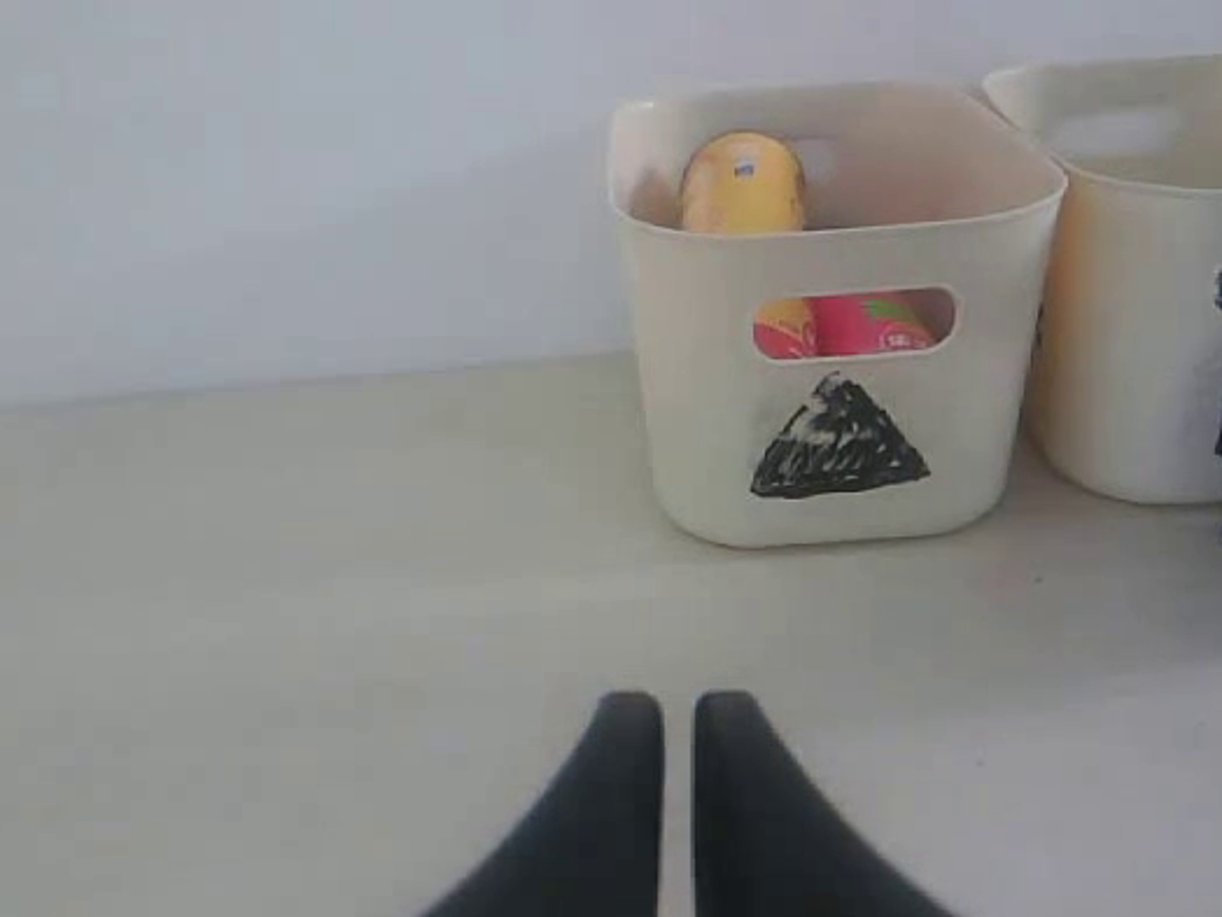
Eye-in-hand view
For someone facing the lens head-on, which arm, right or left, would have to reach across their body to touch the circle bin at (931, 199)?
Right
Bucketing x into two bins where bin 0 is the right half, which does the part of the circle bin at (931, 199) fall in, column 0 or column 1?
Column 0
